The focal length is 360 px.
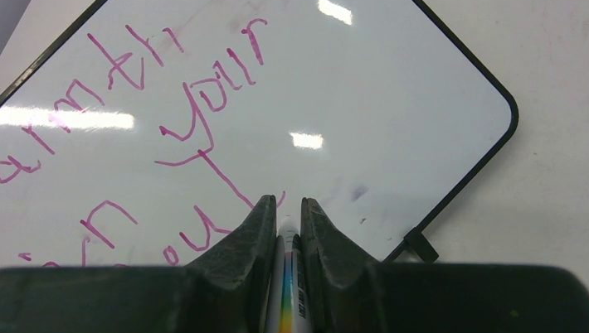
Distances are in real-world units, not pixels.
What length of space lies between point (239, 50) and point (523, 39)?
0.275m

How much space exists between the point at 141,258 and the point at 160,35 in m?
0.168

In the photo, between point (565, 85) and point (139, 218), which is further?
point (565, 85)

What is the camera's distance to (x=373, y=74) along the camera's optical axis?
0.274 m

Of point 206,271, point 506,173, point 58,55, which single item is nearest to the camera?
point 206,271

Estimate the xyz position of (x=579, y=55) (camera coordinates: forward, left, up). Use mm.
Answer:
(319, -258, 100)

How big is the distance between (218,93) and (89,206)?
0.128 m

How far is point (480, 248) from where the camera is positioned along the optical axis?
0.955 ft

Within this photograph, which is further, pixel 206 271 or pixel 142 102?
pixel 142 102

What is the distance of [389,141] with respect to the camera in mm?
278

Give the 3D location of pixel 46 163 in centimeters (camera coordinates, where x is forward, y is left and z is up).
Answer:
(26.3, 18.3, 0.2)

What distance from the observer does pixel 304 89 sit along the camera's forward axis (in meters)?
0.272

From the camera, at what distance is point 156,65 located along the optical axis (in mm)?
265

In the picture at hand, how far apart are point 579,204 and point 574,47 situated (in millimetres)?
149

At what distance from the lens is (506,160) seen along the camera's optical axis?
1.009 ft

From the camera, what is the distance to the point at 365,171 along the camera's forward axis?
0.911 feet

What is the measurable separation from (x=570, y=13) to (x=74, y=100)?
44.3 centimetres

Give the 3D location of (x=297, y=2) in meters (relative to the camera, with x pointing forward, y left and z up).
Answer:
(0.268, -0.002, 0.124)

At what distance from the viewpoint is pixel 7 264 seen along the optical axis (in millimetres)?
266

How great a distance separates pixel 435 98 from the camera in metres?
0.278

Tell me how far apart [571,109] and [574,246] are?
0.118 m

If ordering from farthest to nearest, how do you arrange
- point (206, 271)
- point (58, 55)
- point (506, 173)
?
point (506, 173)
point (58, 55)
point (206, 271)
